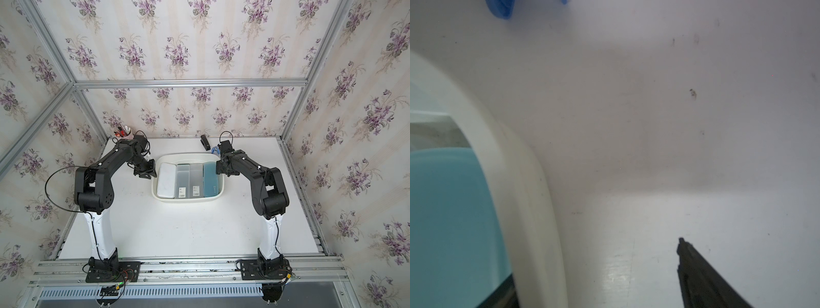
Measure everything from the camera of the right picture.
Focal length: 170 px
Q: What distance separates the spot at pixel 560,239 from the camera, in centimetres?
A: 13.4 centimetres
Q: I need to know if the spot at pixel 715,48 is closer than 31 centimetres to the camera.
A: yes
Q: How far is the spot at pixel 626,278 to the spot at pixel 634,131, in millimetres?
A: 108 millimetres
